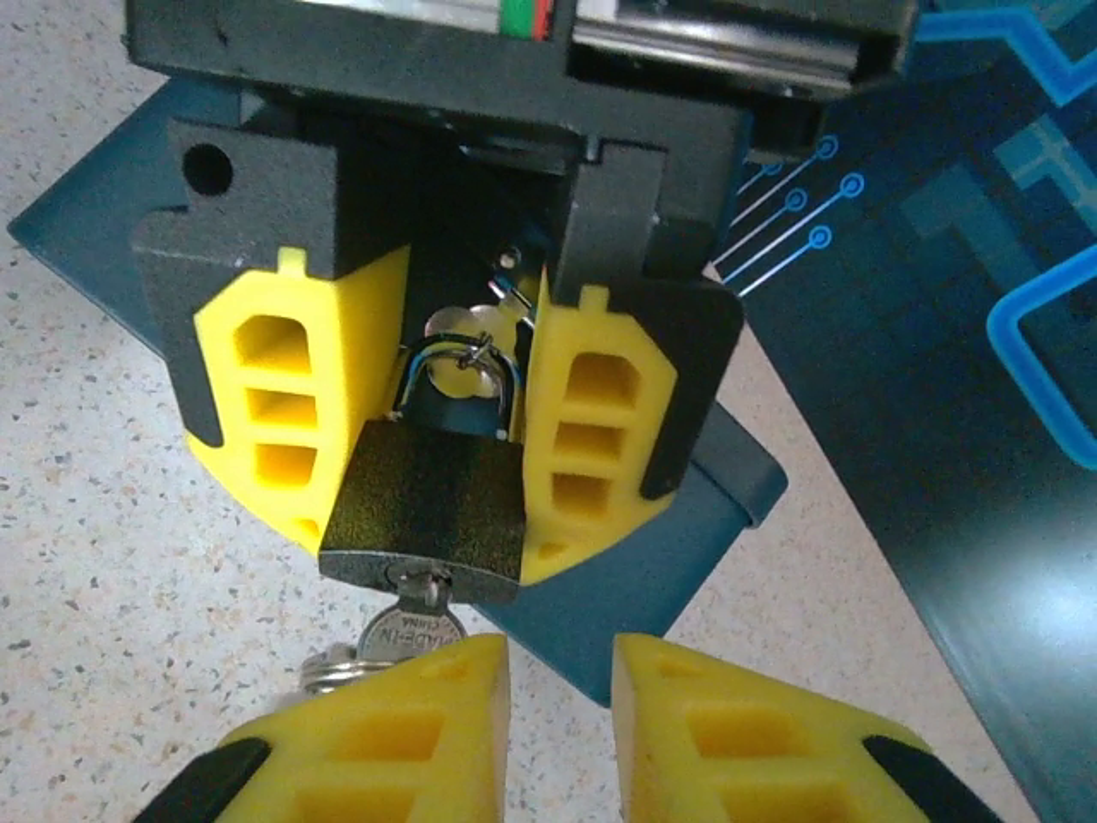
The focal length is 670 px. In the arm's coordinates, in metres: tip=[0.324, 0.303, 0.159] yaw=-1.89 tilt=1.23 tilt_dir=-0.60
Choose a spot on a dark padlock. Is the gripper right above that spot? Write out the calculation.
Dark padlock: pixel (424, 501)
Where the gripper would land: (223, 805)
Gap right in the image ≈ -0.018 m (measured parallel to the ground, though from here the point appears right of the landing spot)
Gap up in the image ≈ 0.027 m
Image right, in the arm's axes = (cos(yaw), sin(yaw)) = (cos(-1.89), sin(-1.89)) = (-0.314, -0.949)
Image up, in the arm's axes = (-sin(yaw), cos(yaw)) = (0.949, -0.314)
Move = gap right × image right + gap up × image up = -0.018 × (-0.314, -0.949) + 0.027 × (0.949, -0.314) = (0.031, 0.009) m
New position = tip + move = (0.324, 0.303) + (0.031, 0.009) = (0.355, 0.312) m
Length of the move = √(0.031² + 0.009²) = 0.032 m
Lined up (within 0.02 m)? 0.032 ≥ 0.02, so no
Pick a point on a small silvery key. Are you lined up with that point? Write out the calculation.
Small silvery key: pixel (405, 612)
Where the gripper would land: (223, 805)
Gap right in the image ≈ -0.015 m (measured parallel to the ground, though from here the point appears right of the landing spot)
Gap up in the image ≈ 0.011 m
Image right, in the arm's axes = (cos(yaw), sin(yaw)) = (cos(-1.89), sin(-1.89)) = (-0.314, -0.949)
Image up, in the arm's axes = (-sin(yaw), cos(yaw)) = (0.949, -0.314)
Move = gap right × image right + gap up × image up = -0.015 × (-0.314, -0.949) + 0.011 × (0.949, -0.314) = (0.015, 0.011) m
New position = tip + move = (0.324, 0.303) + (0.015, 0.011) = (0.339, 0.314) m
Length of the move = √(0.015² + 0.011²) = 0.019 m
Lined up (within 0.02 m)? 0.019 < 0.02, so yes
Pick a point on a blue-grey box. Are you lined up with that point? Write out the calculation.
Blue-grey box: pixel (686, 566)
Where the gripper would land: (223, 805)
Gap right in the image ≈ 0.056 m
Gap up in the image ≈ 0.042 m
Image right, in the arm's axes = (cos(yaw), sin(yaw)) = (cos(-1.89), sin(-1.89)) = (-0.314, -0.949)
Image up, in the arm's axes = (-sin(yaw), cos(yaw)) = (0.949, -0.314)
Move = gap right × image right + gap up × image up = 0.056 × (-0.314, -0.949) + 0.042 × (0.949, -0.314) = (0.022, -0.066) m
New position = tip + move = (0.324, 0.303) + (0.022, -0.066) = (0.346, 0.237) m
Length of the move = √(0.022² + (-0.066)²) = 0.070 m
Lined up (within 0.02 m)? 0.070 ≥ 0.02, so no
